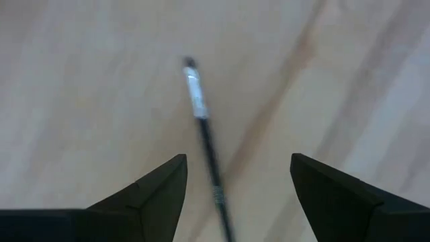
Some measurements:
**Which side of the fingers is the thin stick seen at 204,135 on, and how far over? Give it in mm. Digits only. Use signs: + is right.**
-18

